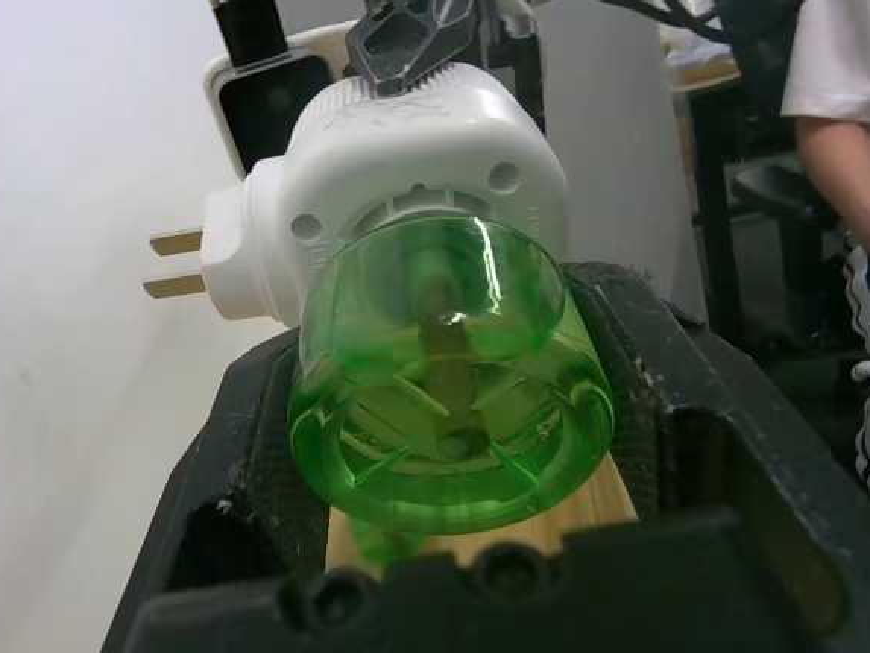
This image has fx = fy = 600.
**Question:** What's the grasp width for the green translucent liquid bottle?
A) 8.7 cm
B) 1.8 cm
C) 4.0 cm
**Answer:** C) 4.0 cm

